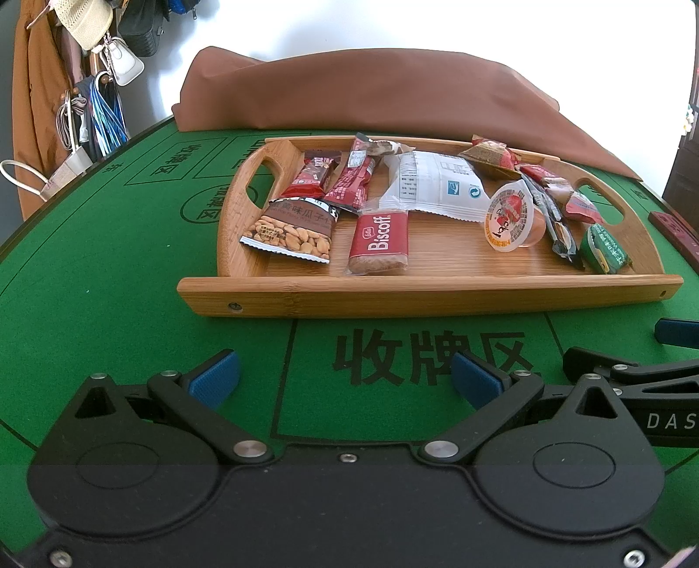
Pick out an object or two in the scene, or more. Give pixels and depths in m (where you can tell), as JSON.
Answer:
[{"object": "white pouch", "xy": [437, 184], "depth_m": 0.241}, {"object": "jelly cup", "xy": [513, 216], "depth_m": 0.202}, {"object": "hat", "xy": [88, 22]}, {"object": "sunflower-seed pack", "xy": [290, 227], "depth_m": 0.207}, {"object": "red Biscoff biscuit", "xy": [380, 240], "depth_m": 0.201}, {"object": "bamboo tray", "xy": [428, 297], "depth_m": 0.169}]

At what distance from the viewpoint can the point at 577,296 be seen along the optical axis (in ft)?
0.568

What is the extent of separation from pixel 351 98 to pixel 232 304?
413mm

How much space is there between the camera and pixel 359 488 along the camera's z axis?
0.049m

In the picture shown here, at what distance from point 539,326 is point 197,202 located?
31.4 centimetres

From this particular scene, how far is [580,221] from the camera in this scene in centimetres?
23.9

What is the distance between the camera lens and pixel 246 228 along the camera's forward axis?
204 mm

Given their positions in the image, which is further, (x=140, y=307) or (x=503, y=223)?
(x=503, y=223)

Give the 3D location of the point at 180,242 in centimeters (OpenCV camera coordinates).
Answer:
(-13.9, -2.8, 24.5)

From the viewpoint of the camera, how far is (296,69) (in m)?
0.440

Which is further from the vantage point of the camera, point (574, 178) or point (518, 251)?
point (574, 178)

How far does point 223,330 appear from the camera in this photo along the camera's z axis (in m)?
0.177

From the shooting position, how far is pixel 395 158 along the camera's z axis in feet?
0.956

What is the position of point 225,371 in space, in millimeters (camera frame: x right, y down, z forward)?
(-52, 41, 128)

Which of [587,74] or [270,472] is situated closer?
[270,472]

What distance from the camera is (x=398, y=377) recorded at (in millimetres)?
156

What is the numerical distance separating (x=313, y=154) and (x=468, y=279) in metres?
0.217

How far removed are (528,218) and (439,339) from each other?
10.0 centimetres
